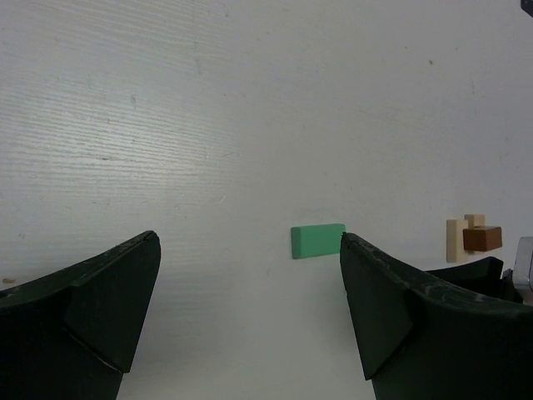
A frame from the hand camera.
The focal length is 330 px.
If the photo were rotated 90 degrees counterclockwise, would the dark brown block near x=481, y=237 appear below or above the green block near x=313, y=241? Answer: above
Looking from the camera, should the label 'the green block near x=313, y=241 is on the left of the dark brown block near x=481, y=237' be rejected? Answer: no
